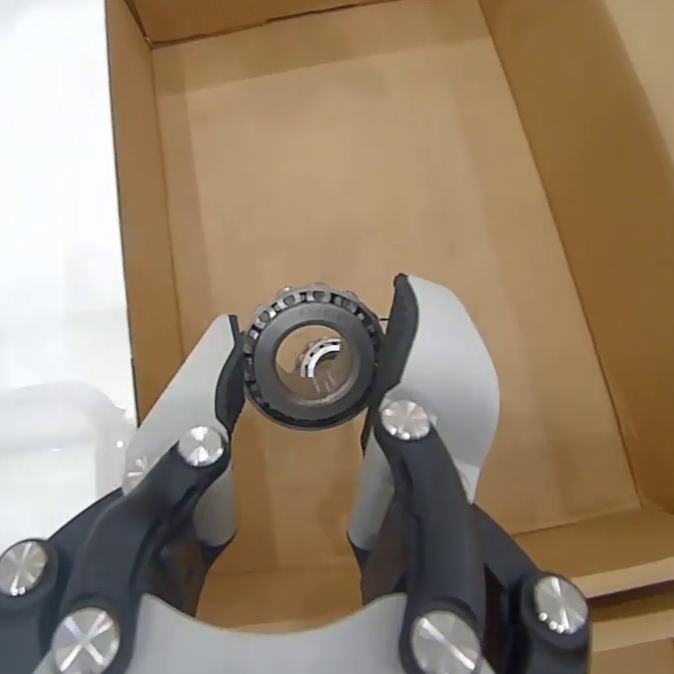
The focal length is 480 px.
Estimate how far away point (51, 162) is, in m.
0.274
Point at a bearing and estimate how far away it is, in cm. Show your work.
Position in the image: (311, 313)
Endpoints: (310, 288), (316, 429)
Size in the image = sqrt((316 - 310)^2 + (429 - 288)^2) = 141 px
Physical size ≈ 3.6 cm
Distance from the camera = focal length * physical size / size in the image = 480 * 3.6 / 141 = 12.3 cm
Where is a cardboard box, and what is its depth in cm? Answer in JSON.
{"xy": [344, 137], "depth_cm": 25.6}
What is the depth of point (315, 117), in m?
0.260
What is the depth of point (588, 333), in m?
0.221
